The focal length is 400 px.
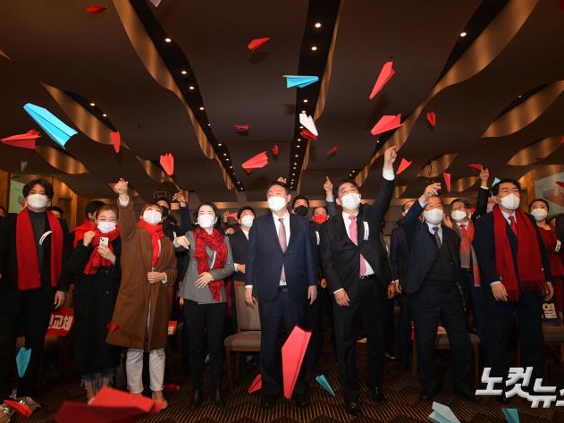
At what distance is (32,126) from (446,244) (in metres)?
8.10

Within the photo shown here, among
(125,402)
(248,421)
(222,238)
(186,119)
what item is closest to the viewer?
(125,402)

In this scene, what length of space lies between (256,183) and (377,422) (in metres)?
12.7

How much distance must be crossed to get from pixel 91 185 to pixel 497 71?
13.1 meters

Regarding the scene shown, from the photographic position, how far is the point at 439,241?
328 cm

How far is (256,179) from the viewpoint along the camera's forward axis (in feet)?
47.0

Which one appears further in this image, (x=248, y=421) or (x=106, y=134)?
(x=106, y=134)

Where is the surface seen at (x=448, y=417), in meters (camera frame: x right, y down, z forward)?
(1.02, 1.27, 2.44)

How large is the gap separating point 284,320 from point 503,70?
515 centimetres

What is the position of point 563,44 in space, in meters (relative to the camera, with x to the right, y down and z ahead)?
(3.64, -2.16, 5.11)

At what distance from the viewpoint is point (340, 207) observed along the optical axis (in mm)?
3641

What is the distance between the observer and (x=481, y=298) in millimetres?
3695

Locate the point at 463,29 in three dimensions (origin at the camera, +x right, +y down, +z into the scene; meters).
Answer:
(2.48, -2.48, 5.39)

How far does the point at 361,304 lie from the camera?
3.00 meters

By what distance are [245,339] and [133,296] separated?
1025 mm

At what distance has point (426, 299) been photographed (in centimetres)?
317

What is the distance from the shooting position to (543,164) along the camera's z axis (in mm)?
11514

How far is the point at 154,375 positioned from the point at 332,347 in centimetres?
256

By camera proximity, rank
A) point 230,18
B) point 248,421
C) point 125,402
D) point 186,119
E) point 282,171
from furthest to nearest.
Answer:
point 282,171 > point 186,119 > point 230,18 > point 248,421 > point 125,402

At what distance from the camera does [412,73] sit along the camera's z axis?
6060mm

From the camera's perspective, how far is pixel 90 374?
121 inches

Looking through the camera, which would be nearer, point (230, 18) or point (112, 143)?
point (230, 18)

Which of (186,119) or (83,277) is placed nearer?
(83,277)
